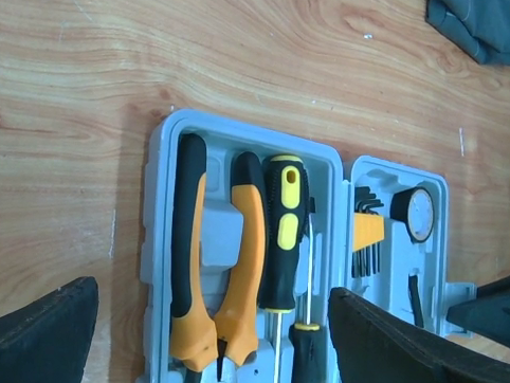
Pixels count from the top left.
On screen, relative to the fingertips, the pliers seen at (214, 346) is lower.
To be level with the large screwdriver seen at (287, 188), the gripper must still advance 8 cm.
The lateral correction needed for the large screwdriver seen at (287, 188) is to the right.
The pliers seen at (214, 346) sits 5 cm from the gripper's fingertips.
